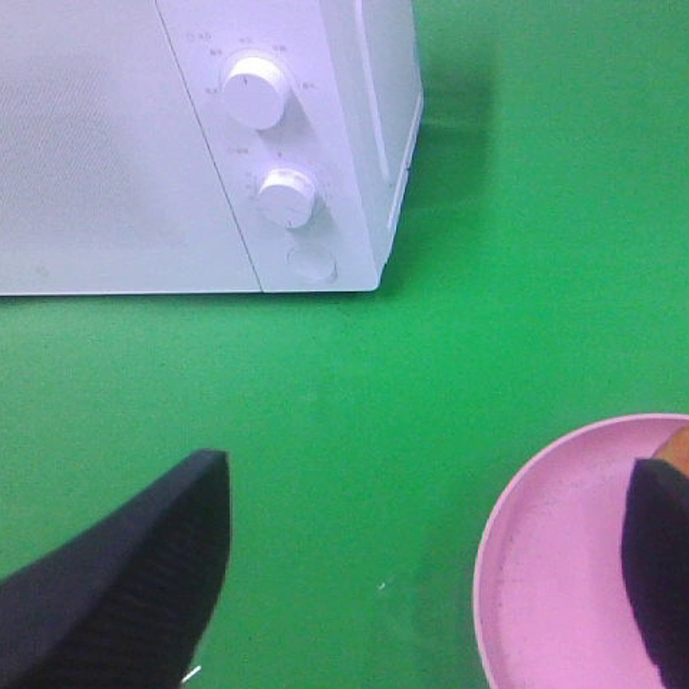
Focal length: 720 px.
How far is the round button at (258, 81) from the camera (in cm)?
42.2
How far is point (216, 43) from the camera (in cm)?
41.6
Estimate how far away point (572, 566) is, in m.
0.379
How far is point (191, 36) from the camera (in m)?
0.414
